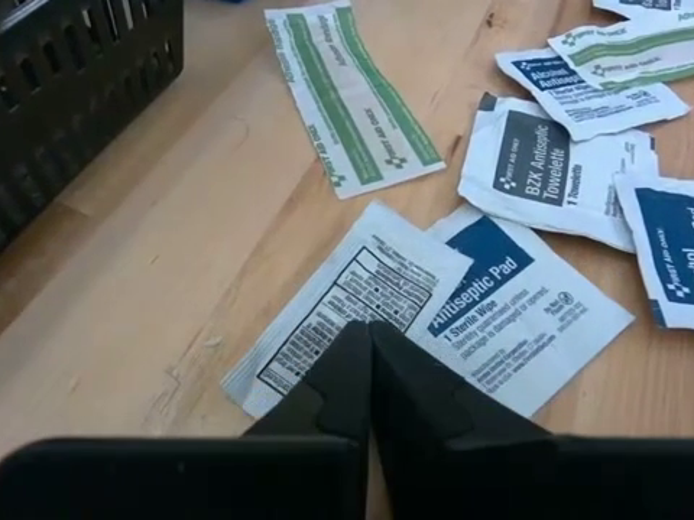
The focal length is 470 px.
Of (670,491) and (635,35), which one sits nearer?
(670,491)

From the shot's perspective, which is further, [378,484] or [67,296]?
[67,296]

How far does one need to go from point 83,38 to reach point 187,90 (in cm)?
5.4

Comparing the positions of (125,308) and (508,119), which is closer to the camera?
(125,308)

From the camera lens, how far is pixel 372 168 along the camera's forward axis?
144 mm

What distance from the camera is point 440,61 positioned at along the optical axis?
0.174m

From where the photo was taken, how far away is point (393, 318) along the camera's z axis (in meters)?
0.116

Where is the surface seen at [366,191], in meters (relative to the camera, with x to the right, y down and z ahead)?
(0.005, -0.020, 0.139)

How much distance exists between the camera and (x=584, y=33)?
18.2 centimetres

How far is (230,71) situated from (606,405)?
155 mm

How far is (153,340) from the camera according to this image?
0.366 ft

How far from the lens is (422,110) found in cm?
15.9

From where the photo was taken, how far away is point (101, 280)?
4.71 inches

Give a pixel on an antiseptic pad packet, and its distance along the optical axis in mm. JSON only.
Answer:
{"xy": [513, 312], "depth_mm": 118}

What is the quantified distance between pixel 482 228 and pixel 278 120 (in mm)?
75

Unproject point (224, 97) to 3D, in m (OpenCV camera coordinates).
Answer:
(-0.042, -0.056, 0.160)

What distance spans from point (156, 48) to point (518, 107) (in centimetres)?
11.7

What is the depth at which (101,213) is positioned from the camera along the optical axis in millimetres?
132
